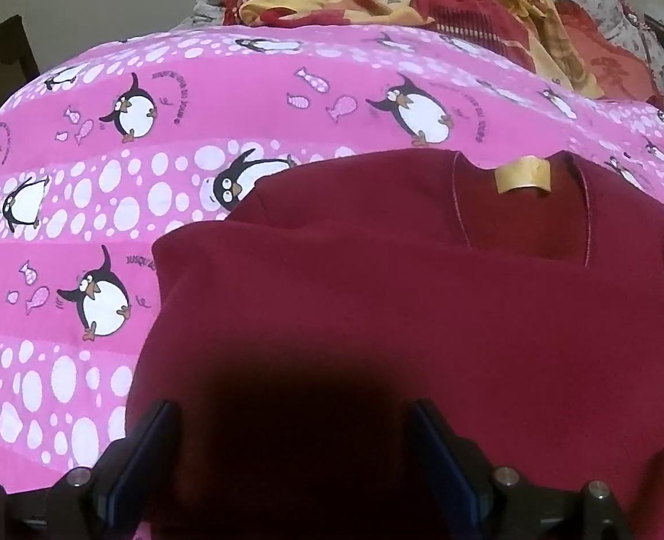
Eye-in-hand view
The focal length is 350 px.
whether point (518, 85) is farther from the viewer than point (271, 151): yep
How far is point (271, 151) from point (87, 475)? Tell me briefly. Straight line: 0.191m.
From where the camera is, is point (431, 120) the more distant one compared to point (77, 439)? yep
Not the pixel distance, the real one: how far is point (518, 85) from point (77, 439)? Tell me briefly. Approximately 0.458m.
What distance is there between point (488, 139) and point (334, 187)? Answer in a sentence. I get 0.112m.
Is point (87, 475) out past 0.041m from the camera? yep
